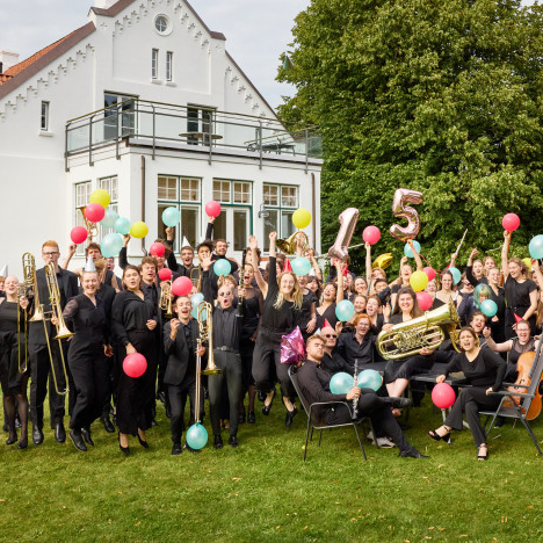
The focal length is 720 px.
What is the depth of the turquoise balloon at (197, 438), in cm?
737.9
